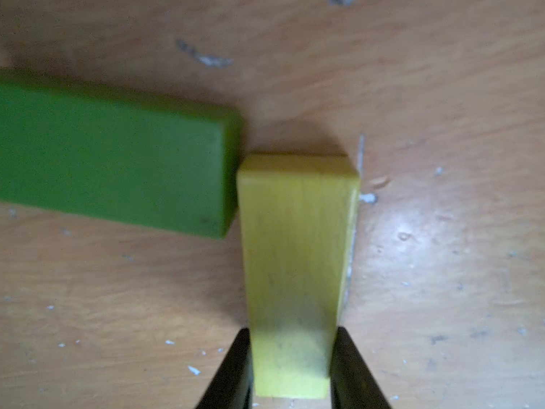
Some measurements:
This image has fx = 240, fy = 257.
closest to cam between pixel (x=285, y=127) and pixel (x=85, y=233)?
pixel (x=285, y=127)
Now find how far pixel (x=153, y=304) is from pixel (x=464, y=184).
approximately 11.2 cm
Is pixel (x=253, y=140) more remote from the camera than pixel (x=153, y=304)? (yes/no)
no
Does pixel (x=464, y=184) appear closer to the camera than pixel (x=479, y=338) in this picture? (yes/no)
yes
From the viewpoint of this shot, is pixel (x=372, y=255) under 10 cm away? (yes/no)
yes
